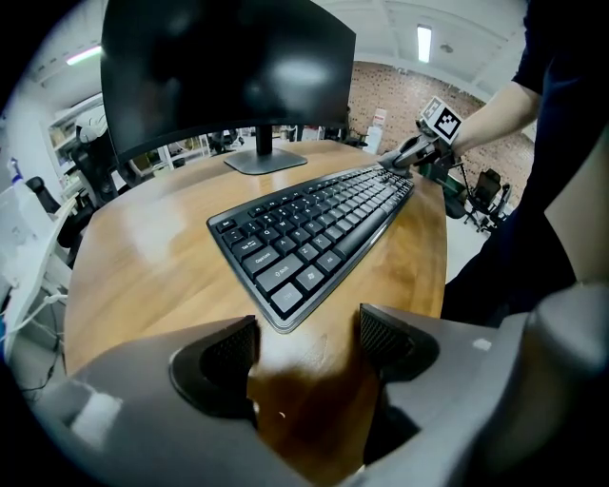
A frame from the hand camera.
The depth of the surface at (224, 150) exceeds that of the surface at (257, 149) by 201.1 cm.
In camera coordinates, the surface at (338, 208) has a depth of 18.4 cm.
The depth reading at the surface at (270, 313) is 9.5 cm.
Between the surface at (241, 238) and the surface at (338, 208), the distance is 12.4 cm.
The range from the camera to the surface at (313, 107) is 31.0 cm.
